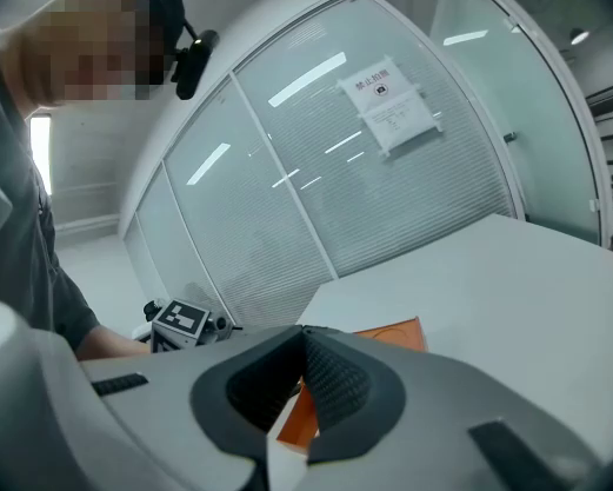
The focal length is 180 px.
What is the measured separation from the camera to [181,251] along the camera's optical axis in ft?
5.12

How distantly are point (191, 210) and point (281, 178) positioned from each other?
0.94 m

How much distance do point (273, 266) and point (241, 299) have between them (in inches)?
19.29

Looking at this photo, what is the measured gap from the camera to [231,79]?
93.0 centimetres

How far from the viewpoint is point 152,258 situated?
1.90 metres

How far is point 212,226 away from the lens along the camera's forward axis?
51.56 inches

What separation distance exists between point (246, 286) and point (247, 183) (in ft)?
2.56

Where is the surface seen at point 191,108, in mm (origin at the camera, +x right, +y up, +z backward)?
(-983, 1161, -1103)

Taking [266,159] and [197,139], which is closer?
[266,159]

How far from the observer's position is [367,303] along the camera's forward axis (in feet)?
2.06

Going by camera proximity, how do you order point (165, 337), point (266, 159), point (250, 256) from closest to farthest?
1. point (165, 337)
2. point (266, 159)
3. point (250, 256)

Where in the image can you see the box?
(385,337)

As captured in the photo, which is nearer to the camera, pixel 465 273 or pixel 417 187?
pixel 465 273

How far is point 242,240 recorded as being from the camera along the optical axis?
4.032 ft

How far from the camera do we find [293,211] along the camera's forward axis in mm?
1030

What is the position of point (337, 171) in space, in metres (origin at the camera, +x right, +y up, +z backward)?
(0.165, 0.394, -0.892)

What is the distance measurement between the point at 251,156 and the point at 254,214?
1.272 ft

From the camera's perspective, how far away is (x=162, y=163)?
1.36 metres
